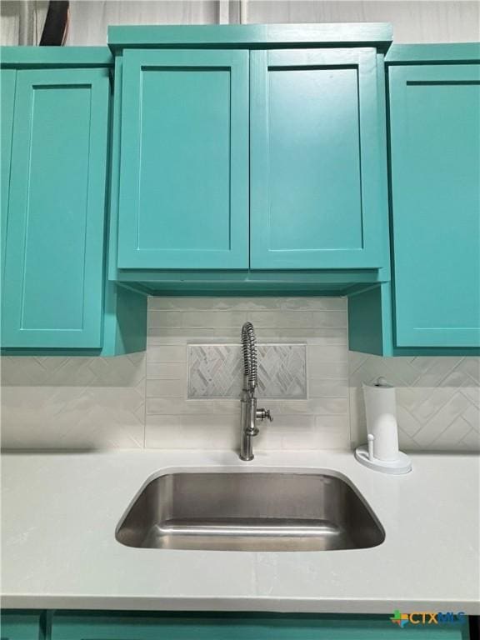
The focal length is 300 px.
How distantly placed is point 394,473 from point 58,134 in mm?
1532

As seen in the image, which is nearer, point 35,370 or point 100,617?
point 100,617

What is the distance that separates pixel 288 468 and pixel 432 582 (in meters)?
0.52

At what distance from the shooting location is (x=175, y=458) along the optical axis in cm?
110

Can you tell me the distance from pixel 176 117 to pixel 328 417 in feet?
3.79

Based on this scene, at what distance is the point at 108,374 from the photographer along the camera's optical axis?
1.19 meters

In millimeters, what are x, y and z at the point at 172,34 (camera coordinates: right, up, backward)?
(-201, 846, -885)

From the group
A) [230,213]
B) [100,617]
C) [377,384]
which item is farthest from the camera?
[377,384]

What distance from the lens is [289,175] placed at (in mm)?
876

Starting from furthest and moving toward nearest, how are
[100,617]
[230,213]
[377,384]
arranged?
[377,384] → [230,213] → [100,617]

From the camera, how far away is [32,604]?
1.77ft

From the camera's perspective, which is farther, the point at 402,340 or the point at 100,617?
the point at 402,340

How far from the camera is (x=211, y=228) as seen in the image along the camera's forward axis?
2.87 feet

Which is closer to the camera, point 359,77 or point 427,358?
point 359,77

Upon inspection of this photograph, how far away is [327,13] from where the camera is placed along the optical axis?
4.28 feet

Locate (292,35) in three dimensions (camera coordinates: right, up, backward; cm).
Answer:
(15, 84, -88)

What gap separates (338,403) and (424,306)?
0.49m

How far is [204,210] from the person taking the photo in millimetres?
876

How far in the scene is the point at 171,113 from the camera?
0.89 m

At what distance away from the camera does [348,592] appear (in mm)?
539

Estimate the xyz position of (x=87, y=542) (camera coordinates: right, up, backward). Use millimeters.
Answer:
(-341, -496, -665)

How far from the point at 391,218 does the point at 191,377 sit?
0.90m

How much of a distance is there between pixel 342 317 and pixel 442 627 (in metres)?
0.86
